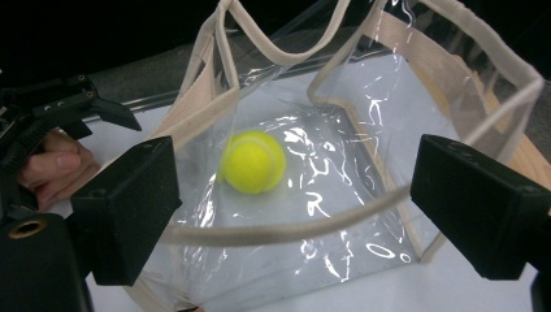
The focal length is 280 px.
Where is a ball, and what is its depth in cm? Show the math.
Position in the image: (254, 160)
Opposite edges: (225, 148), (282, 177)
Size in pixels = √((282 - 225)² + (177 - 148)²) = 64 px
Actual size ≈ 6.6 cm
Depth = focal length · actual size / size in pixels = 280 · 6.6 / 64 = 28.9 cm
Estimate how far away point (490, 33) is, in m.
0.185
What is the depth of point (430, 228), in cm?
29.6
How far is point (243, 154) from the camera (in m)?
0.280
